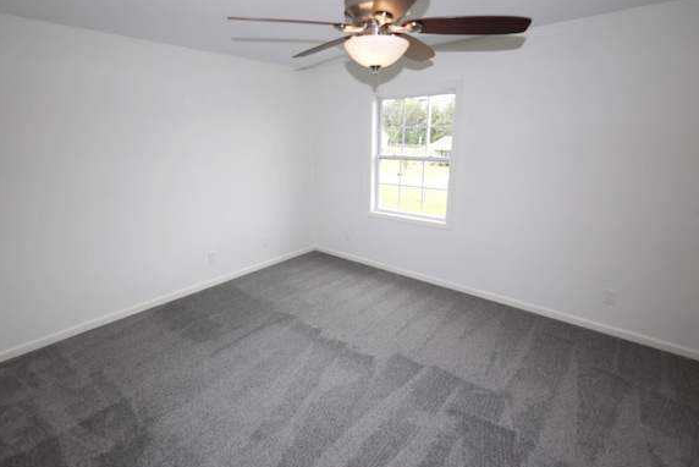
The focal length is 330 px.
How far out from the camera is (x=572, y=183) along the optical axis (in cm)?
262

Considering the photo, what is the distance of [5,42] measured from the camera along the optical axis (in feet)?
7.09

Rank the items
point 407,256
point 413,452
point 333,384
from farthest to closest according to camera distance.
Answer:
point 407,256, point 333,384, point 413,452

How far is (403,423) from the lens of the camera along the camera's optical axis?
72.4 inches

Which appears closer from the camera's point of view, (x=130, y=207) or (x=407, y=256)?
(x=130, y=207)

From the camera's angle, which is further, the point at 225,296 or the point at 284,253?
the point at 284,253

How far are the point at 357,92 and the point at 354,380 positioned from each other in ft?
9.91

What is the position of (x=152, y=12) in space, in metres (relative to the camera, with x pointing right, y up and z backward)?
(-1.30, 1.45, -2.18)

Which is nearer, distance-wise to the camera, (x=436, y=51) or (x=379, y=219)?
(x=436, y=51)

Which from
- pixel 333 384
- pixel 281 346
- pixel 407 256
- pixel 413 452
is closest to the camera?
pixel 413 452

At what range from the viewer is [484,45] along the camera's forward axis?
111 inches

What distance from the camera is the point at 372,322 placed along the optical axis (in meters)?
2.87

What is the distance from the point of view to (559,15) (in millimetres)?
2319

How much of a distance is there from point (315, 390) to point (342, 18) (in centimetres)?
252

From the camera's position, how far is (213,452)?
1661mm

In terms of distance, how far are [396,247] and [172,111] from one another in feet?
8.69

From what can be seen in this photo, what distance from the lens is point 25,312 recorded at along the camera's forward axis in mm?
2429

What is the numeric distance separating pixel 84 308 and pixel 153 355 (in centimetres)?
84

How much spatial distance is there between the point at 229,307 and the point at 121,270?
3.18ft

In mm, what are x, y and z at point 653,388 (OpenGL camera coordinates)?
(1940, -990, -2094)

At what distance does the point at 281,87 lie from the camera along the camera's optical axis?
153 inches

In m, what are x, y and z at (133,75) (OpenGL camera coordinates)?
(-1.79, 1.31, -2.73)

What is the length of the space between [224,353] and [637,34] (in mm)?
3638
